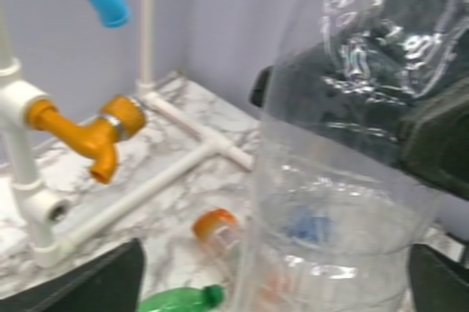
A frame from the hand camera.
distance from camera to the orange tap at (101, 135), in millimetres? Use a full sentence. The distance between the camera and the orange tap at (101, 135) comes out to 391mm.
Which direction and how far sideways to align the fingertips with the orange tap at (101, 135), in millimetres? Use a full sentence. The left/right gap between the gripper fingers and the orange tap at (101, 135) measures 165mm to the left.
